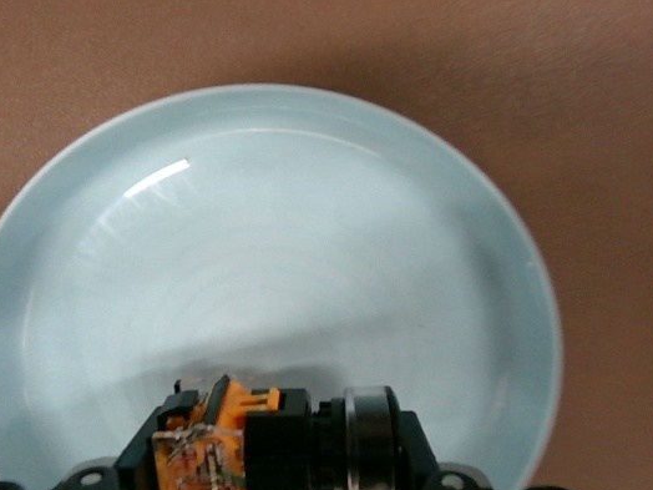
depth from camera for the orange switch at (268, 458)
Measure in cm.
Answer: Looks like 11.8 cm.
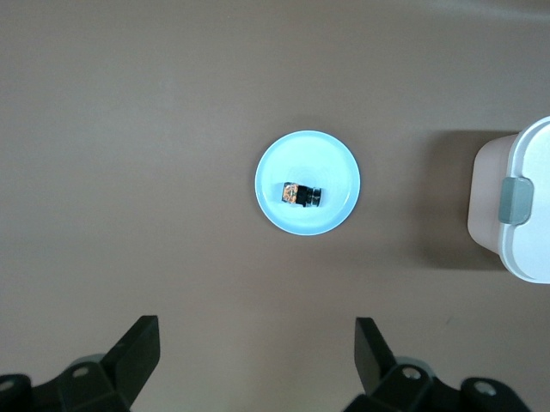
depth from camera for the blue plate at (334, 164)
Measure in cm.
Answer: Looks like 59.8 cm.
